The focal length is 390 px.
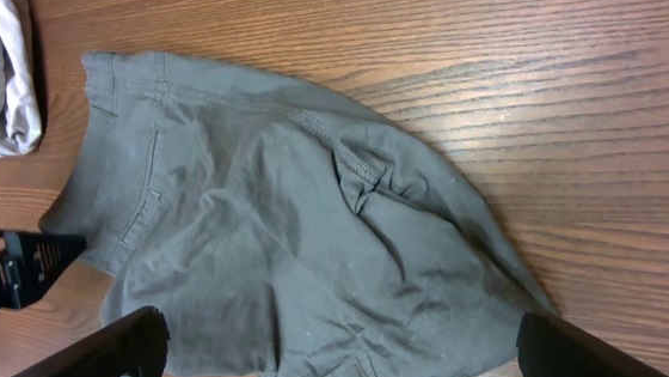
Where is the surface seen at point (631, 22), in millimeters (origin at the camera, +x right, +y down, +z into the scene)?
(197, -110, 250)

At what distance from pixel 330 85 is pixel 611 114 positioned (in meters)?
0.214

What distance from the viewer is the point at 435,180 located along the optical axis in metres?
0.303

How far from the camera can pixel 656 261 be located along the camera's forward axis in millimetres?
261

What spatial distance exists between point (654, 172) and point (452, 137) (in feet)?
0.447

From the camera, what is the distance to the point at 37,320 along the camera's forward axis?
0.564 metres

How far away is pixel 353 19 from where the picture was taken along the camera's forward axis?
325 millimetres

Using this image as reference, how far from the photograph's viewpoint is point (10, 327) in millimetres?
595

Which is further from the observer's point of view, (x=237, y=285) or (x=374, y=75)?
(x=237, y=285)

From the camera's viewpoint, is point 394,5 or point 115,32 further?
point 115,32

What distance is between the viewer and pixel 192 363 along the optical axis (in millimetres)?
316

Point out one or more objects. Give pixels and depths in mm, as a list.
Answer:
- whole shorts [286, 237]: 350 mm

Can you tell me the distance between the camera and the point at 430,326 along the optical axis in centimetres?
30.8

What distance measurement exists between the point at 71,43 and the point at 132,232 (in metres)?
0.245

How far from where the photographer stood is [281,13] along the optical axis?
13.81 inches

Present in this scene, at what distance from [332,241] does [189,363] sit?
152 mm

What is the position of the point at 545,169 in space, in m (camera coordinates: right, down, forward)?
(0.156, -0.014, 0.282)

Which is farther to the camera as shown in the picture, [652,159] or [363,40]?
[363,40]
